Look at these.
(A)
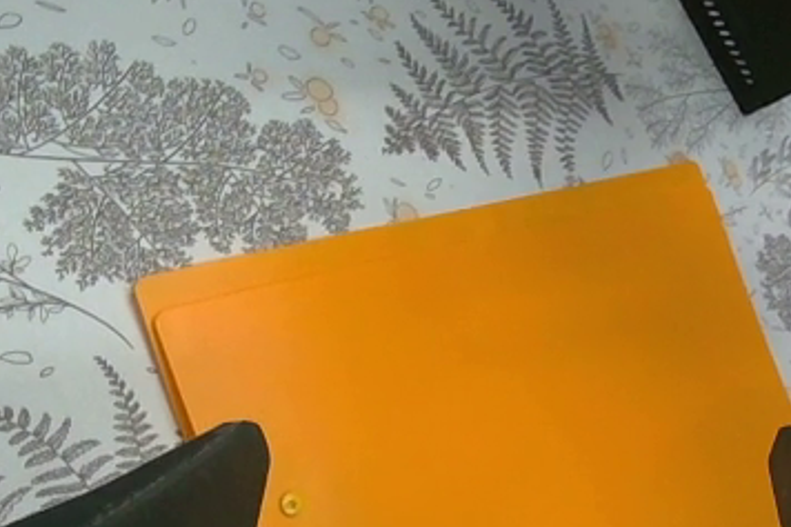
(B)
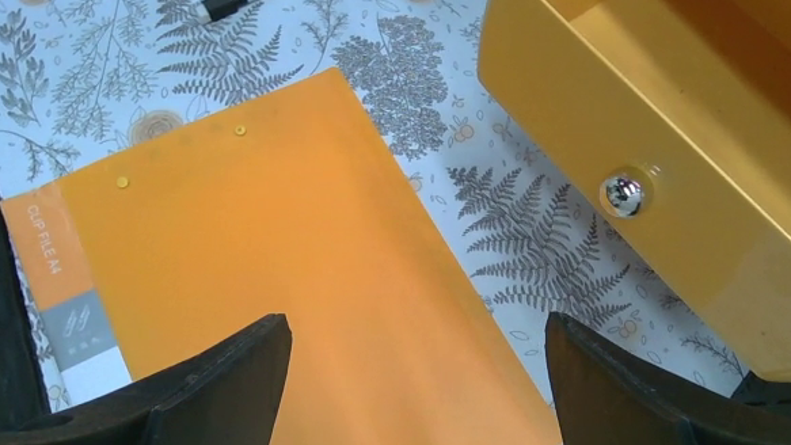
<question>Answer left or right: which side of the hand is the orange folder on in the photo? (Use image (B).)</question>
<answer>left</answer>
